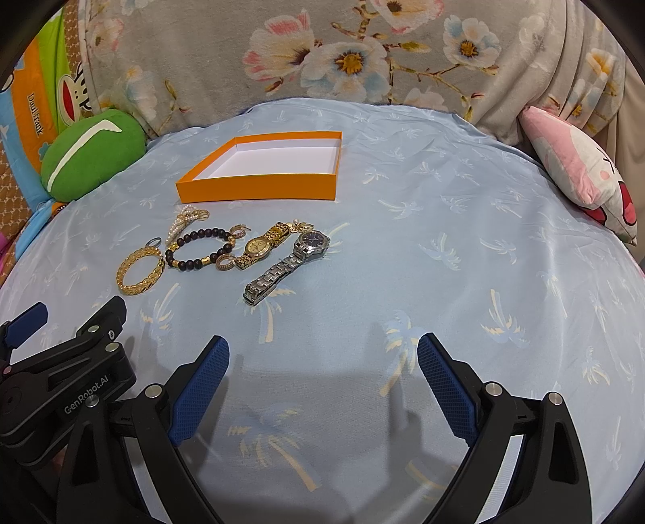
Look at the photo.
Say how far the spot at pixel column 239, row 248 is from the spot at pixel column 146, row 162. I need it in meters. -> 0.477
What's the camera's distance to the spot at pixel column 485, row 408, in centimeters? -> 6.1
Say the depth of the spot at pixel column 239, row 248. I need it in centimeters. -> 21.9
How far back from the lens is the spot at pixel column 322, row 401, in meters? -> 0.124
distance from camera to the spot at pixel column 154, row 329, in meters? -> 0.154
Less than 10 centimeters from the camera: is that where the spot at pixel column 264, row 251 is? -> no
